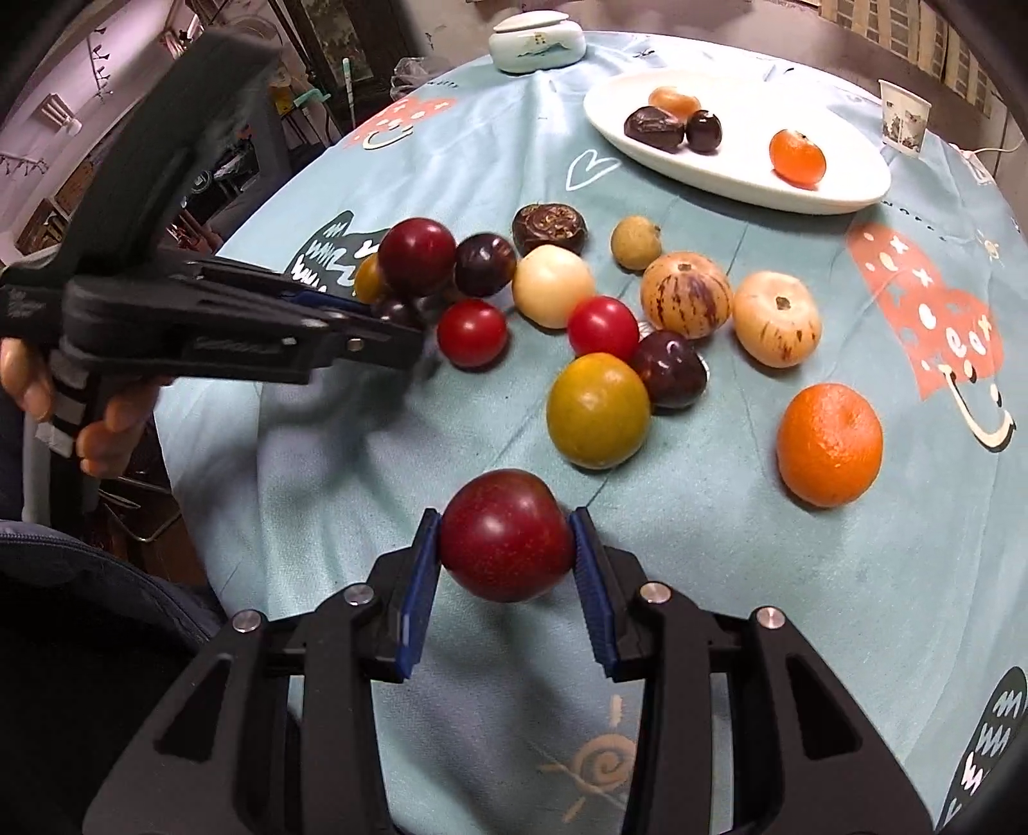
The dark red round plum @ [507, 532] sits 9.9 centimeters from the camera.
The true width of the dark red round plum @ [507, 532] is 3.6 centimeters.
